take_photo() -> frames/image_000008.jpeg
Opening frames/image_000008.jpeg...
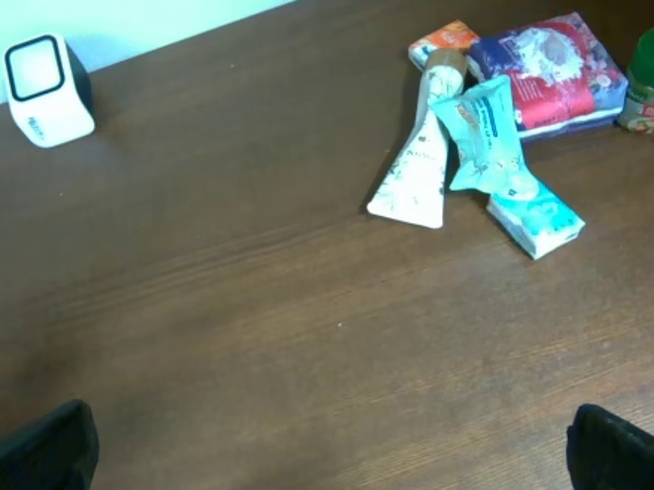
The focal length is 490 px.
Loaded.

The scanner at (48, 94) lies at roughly 625 millimetres from the camera.
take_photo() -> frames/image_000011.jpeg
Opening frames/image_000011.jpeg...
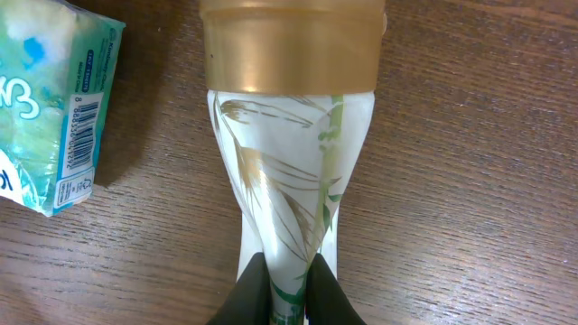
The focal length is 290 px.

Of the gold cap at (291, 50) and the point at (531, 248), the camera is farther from the point at (531, 248).
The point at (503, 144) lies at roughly 111 millimetres from the camera.
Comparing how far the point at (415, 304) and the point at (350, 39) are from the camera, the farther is the point at (415, 304).
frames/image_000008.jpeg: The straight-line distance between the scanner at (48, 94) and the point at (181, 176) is 213 millimetres.
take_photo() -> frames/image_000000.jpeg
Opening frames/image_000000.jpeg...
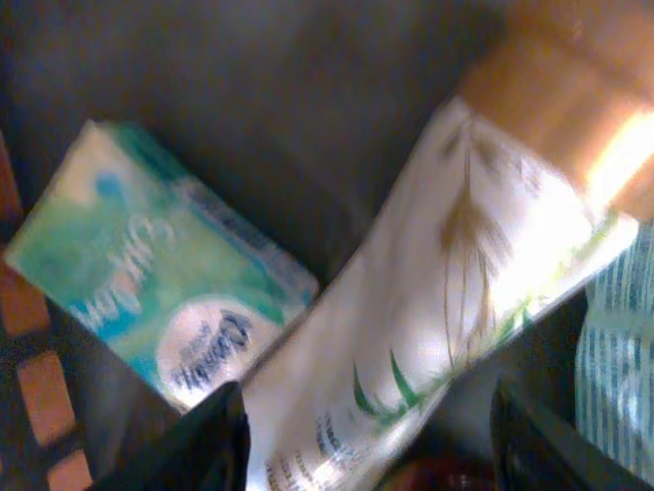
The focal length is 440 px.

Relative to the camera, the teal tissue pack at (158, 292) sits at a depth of 120 millimetres.
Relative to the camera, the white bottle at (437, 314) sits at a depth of 80 millimetres.
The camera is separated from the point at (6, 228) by 138 millimetres.
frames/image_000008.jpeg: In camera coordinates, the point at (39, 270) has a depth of 564 millimetres.
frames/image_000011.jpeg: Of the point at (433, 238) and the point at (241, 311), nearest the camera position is the point at (241, 311).
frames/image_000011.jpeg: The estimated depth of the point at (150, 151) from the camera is 129 millimetres.
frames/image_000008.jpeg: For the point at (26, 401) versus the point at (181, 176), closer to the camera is the point at (26, 401).
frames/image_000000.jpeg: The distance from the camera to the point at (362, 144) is 127 millimetres.
